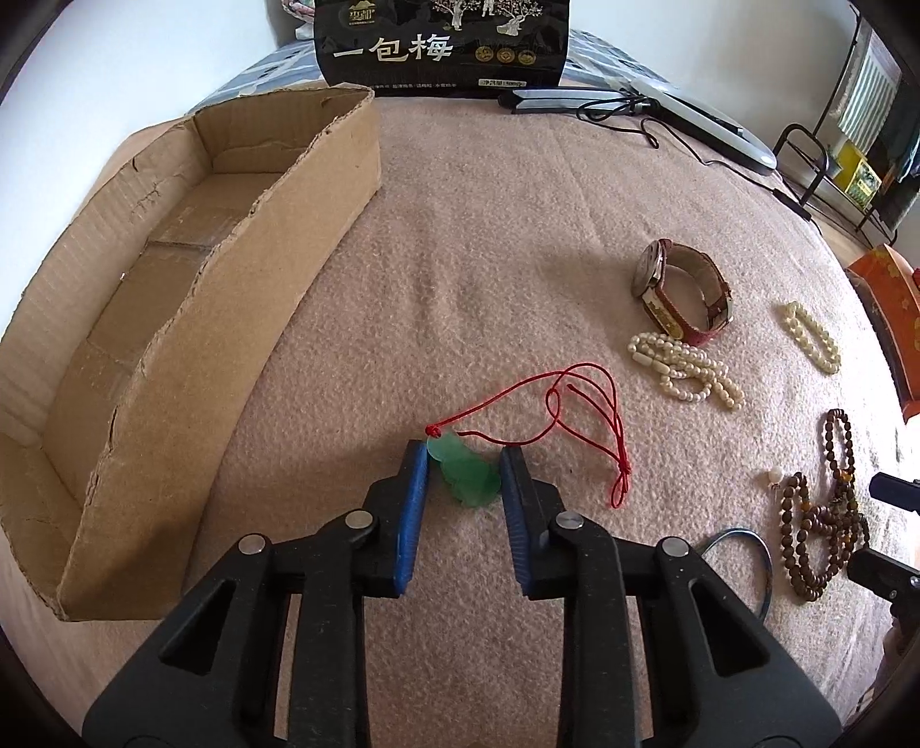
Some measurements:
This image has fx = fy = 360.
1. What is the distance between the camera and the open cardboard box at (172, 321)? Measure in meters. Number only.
0.068
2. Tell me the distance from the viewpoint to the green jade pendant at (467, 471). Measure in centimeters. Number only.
11.4
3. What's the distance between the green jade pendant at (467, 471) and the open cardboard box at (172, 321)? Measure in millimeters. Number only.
100
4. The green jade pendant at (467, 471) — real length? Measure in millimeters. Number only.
29
